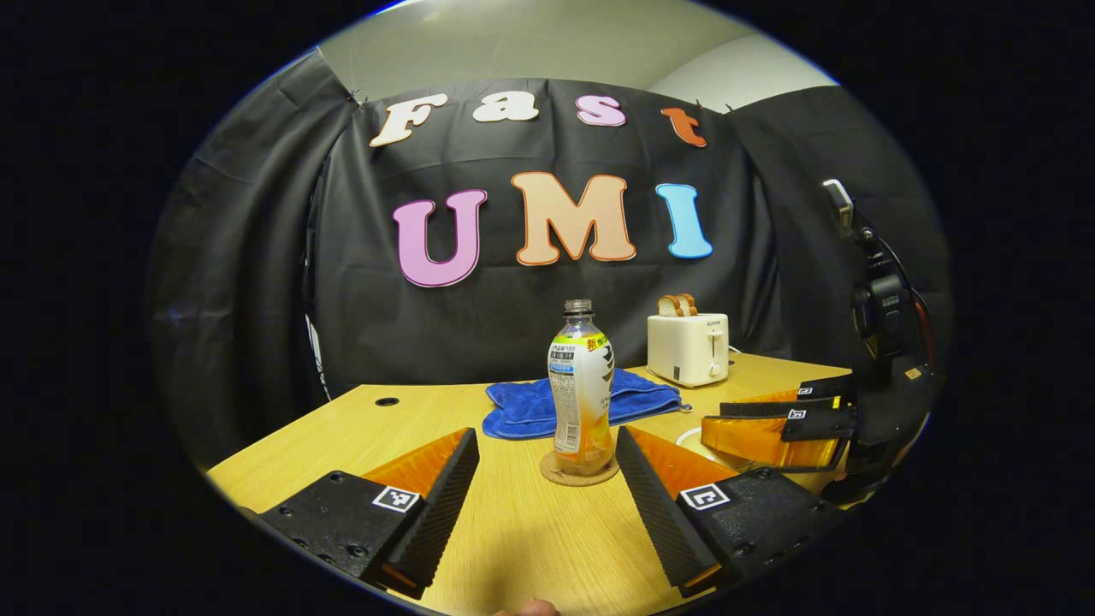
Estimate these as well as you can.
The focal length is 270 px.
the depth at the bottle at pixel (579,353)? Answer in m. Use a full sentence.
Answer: Looking through the camera, the bottle at pixel (579,353) is about 0.224 meters away.
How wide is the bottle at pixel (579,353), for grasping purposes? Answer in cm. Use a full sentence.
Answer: The real width of the bottle at pixel (579,353) is roughly 5.3 centimeters.
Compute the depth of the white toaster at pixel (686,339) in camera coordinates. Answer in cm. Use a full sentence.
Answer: From the viewpoint of this photo, the white toaster at pixel (686,339) is 52.0 centimeters away.
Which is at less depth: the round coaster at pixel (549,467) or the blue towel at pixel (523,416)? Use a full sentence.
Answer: Between the round coaster at pixel (549,467) and the blue towel at pixel (523,416), the one closer to the camera is the round coaster.
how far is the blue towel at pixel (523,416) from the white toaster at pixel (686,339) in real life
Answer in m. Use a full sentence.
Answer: Between the white toaster at pixel (686,339) and the blue towel at pixel (523,416), the distance is 0.371 meters.
